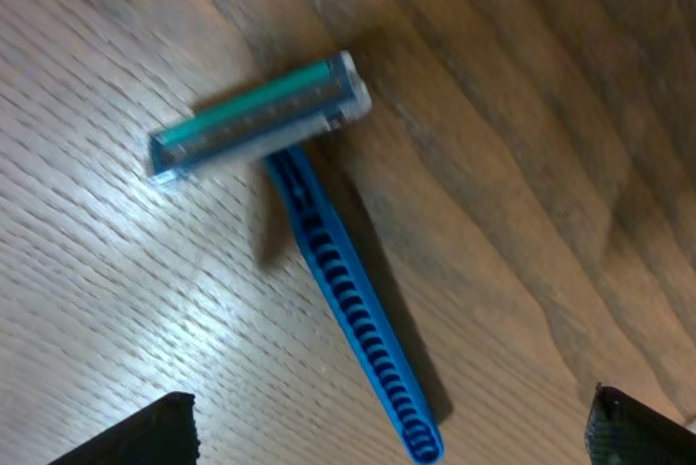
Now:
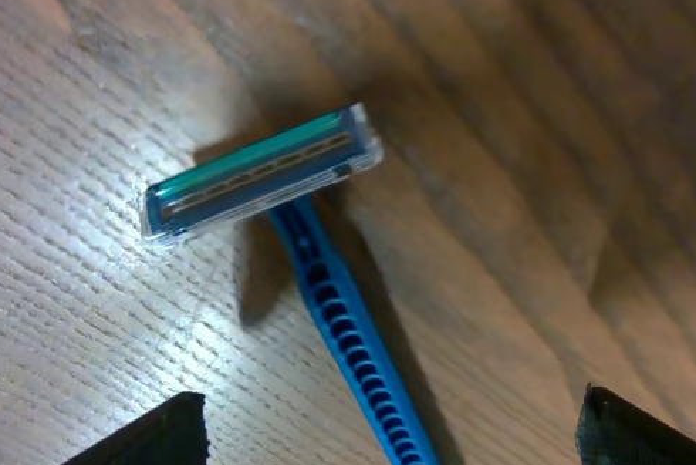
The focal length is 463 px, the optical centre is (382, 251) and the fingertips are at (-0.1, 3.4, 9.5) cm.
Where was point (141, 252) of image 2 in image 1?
[144, 202]
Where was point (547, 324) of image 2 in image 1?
[531, 274]
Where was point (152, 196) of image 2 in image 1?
[155, 143]
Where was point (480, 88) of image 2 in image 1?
[467, 43]
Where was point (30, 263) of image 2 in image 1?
[40, 213]
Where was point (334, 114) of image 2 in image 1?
[324, 63]
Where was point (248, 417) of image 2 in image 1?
[249, 364]
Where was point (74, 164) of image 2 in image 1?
[80, 116]
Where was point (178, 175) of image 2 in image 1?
[179, 125]
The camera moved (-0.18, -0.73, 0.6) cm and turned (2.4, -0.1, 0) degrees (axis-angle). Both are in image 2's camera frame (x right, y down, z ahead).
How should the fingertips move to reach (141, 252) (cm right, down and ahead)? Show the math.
In image 1: (144, 202)
Lens distortion: small
With the camera's turn undone = (144, 202) rotated by (-2.4, 0.1, 0) degrees = (146, 222)
Parallax in y = 222 - 252 = -30 px
Pixels from centre = 222 - 251 = -29 px
Depth = (focal length × move down - pixels from centre × move ahead) / parallax = (463 × (-0.73) - (-29) × 0.6) / (-30) = (-337.99 - (-17.4)) / (-30) = -320.59 / (-30) = 10.7 cm
Right of the camera = (x - centre x) × depth / focal length = (141 - 382) × 10.7 / 463 = -5.6 cm
Down from the camera = (y - centre y) × depth / focal length = (252 - 251) × 10.7 / 463 = 0.0 cm
From the fingertips = (right, down, depth) - fingertips = (-5.6, 0.0, 10.7) - (-0.1, 3.4, 9.5) = (-5.5, -3.4, 1.2) cm
Between the fingers? no
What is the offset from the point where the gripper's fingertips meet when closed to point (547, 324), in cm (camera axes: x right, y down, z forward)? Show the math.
In image 1: (531, 274)
Lens distortion: small
With the camera's turn undone = (531, 274) rotated by (-2.4, 0.1, 0) degrees = (532, 294)
Parallax in y = 294 - 324 = -30 px
Pixels from centre = 294 - 251 = 43 px
Depth = (focal length × move down - pixels from centre × move ahead) / parallax = (463 × (-0.73) - 43 × 0.6) / (-30) = (-337.99 - 25.8) / (-30) = -363.79 / (-30) = 12.1 cm
Right of the camera = (x - centre x) × depth / focal length = (547 - 382) × 12.1 / 463 = 4.3 cm
Down from the camera = (y - centre y) × depth / focal length = (324 - 251) × 12.1 / 463 = 1.9 cm
From the fingertips = (right, down, depth) - fingertips = (4.3, 1.9, 12.1) - (-0.1, 3.4, 9.5) = (4.4, -1.5, 2.6) cm
Between the fingers? no
